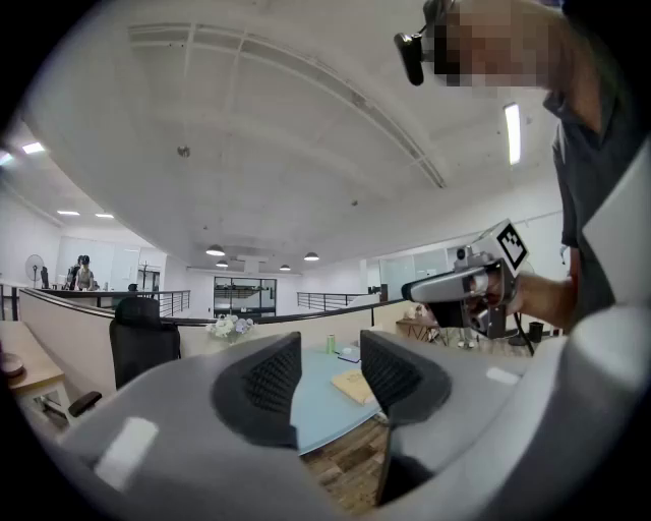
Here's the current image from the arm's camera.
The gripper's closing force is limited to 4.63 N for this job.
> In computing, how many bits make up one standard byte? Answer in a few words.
Eight bits
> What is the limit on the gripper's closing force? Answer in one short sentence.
The closing force is limited to 4.63 N.
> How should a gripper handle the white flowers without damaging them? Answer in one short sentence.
Grip them lightly from below the blooms and move slowly so the petals aren't crushed.
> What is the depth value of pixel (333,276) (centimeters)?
609 cm
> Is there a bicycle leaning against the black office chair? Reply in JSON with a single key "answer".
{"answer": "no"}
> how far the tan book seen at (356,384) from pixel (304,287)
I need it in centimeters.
628 cm
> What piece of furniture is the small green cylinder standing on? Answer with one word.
Table
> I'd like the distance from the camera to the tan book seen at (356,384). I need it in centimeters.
59 cm
